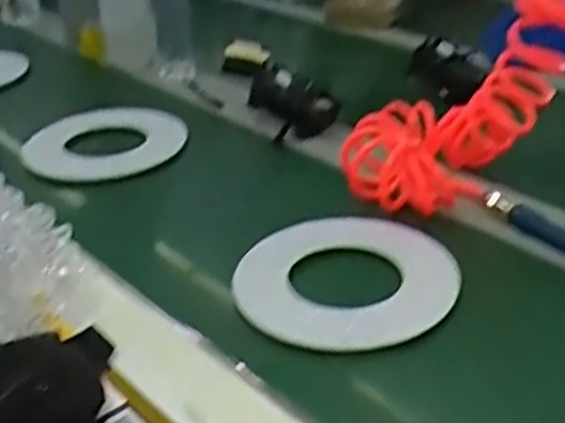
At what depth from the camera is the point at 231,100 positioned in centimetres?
102.1

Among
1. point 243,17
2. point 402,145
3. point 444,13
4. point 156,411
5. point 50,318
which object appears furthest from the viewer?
point 243,17

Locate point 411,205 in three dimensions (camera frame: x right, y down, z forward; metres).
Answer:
(0.131, -0.006, 0.798)

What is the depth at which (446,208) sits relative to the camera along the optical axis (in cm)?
77.4

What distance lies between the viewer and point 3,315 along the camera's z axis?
628mm

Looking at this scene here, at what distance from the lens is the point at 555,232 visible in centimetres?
70.0

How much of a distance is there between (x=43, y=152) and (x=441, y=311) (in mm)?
529

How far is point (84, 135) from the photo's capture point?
935 mm

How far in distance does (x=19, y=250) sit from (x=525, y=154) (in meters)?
0.630

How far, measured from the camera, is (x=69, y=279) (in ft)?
2.205

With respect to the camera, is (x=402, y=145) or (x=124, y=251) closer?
(x=402, y=145)

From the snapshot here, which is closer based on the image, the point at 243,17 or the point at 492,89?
the point at 492,89

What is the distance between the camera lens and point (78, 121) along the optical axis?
3.096ft

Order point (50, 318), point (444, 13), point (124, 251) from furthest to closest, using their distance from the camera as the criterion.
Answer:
point (444, 13)
point (124, 251)
point (50, 318)

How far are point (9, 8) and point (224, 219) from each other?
0.621 meters

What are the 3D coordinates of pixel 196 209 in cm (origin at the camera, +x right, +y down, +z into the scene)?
(-10.4, -0.2, 95.3)

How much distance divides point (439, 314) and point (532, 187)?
42.3 cm

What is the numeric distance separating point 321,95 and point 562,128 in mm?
302

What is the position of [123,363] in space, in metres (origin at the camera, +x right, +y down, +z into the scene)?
(-0.121, 0.116, 0.604)

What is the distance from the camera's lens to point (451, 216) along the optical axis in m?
0.762

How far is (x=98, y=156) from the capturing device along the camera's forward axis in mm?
910

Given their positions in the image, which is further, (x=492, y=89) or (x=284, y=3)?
(x=284, y=3)

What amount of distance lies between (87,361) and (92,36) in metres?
0.675
